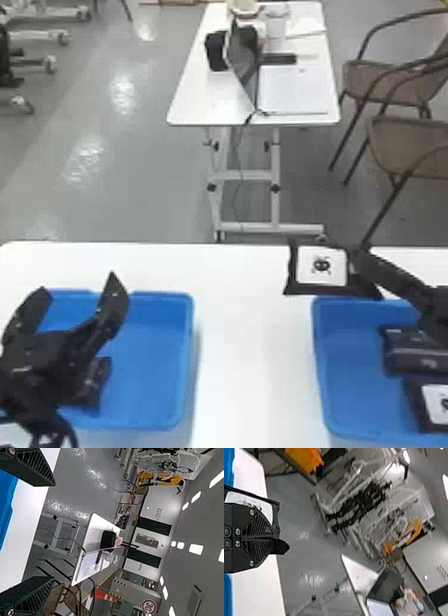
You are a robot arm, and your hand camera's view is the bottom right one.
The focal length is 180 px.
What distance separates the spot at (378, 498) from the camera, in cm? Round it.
Roughly 330 cm.

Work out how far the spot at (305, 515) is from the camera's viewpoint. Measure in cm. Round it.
Roughly 304 cm.

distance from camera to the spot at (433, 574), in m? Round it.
Roughly 8.27 m.

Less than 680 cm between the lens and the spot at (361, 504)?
Yes.

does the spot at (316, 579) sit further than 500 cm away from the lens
No.

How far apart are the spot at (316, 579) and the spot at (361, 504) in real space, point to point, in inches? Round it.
Roughly 69 in.

